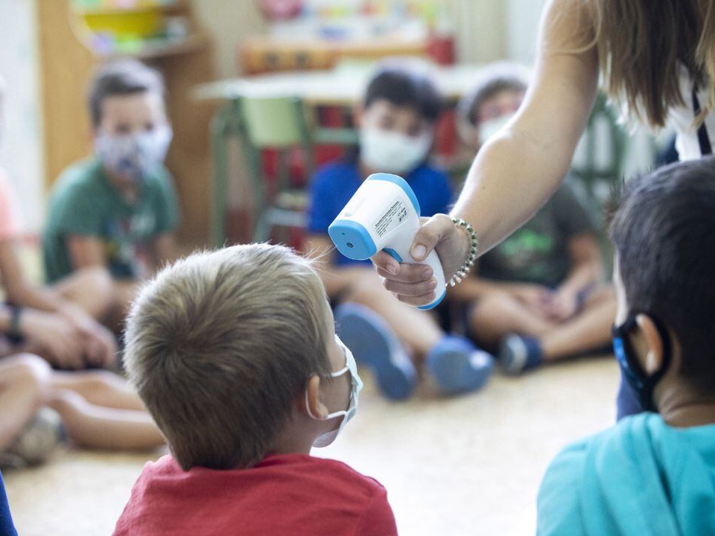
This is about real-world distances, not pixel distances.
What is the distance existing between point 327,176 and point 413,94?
36 cm

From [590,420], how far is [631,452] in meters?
1.57

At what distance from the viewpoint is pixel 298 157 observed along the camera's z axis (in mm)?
4332

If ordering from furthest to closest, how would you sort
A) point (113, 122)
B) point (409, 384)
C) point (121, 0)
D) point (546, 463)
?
point (121, 0) → point (113, 122) → point (409, 384) → point (546, 463)

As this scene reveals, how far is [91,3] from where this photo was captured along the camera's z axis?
171 inches

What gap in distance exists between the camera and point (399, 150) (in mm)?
2957

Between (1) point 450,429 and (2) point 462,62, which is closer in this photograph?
(1) point 450,429

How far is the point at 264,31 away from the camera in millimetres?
5016

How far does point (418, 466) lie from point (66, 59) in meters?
2.79

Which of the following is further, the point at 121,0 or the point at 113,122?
the point at 121,0

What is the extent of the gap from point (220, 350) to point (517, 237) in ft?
7.12

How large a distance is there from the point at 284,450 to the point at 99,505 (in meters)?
1.15

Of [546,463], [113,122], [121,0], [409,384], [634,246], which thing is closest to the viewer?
[634,246]

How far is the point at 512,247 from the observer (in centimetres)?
301

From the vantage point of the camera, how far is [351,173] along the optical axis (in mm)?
3057

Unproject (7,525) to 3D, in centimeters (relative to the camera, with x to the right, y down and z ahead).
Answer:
(-37, 28, 106)

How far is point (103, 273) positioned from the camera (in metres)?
2.84

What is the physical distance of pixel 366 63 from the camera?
172 inches

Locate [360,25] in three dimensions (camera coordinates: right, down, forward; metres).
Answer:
(0.02, -1.18, 4.85)

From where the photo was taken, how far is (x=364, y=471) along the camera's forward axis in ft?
7.13

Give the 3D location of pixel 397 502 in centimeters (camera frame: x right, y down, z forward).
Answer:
(8, 47, 200)

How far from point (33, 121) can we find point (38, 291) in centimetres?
227

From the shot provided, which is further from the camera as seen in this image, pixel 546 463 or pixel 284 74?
pixel 284 74
